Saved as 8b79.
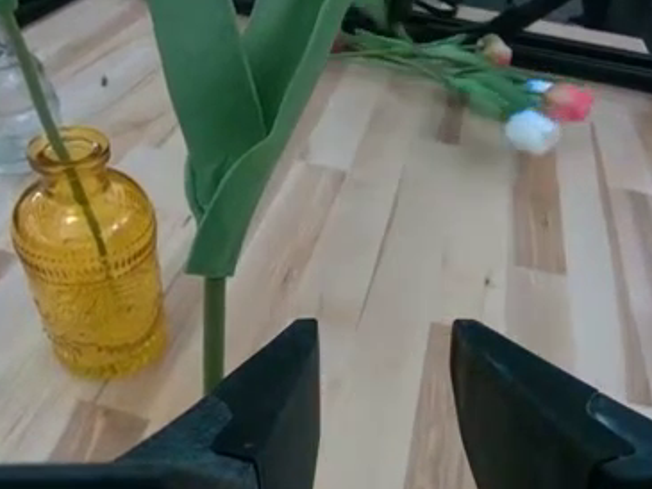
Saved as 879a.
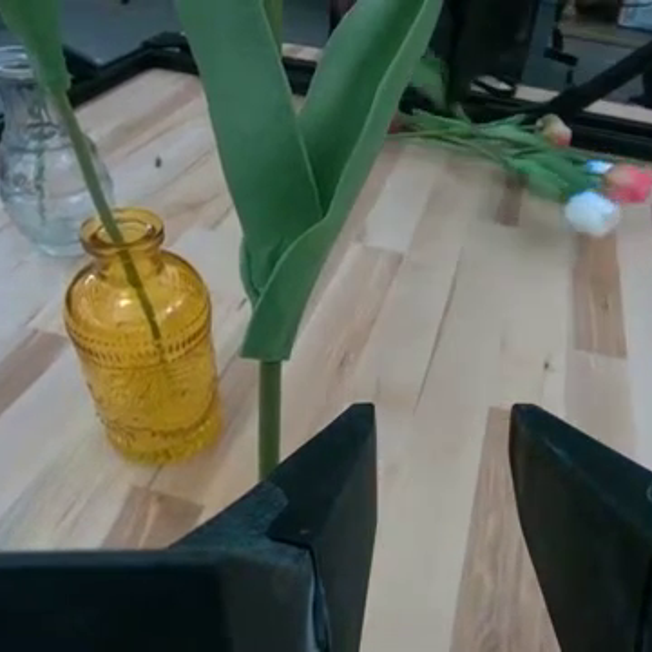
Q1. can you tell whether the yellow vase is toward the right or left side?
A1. Left.

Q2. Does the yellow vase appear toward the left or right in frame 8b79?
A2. Left.

